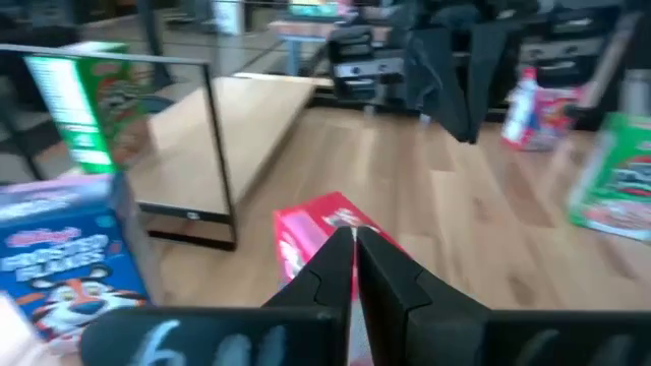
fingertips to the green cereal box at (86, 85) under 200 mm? No
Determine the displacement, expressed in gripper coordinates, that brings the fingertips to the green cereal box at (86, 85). Left by 230 mm / up by 40 mm / forward by 213 mm
